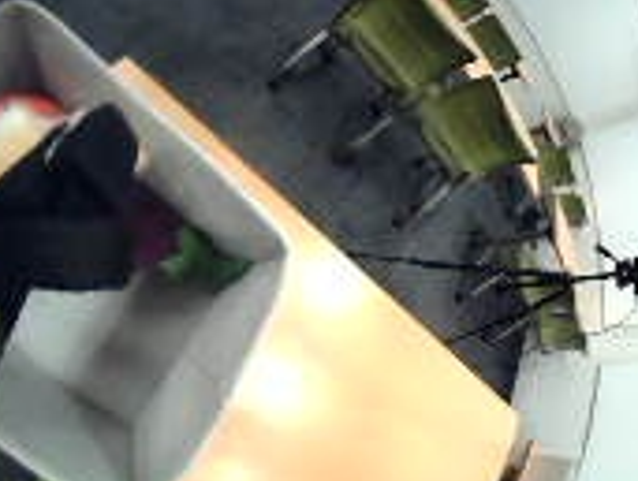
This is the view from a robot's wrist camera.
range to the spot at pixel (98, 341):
8.9 inches
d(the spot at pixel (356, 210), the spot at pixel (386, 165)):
16.1 inches
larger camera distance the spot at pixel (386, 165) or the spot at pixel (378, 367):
the spot at pixel (386, 165)
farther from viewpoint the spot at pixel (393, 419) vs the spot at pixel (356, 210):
the spot at pixel (356, 210)
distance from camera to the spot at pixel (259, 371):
12.6 inches
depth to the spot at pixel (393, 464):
14.7 inches
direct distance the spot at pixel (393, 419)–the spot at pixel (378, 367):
3.9 inches
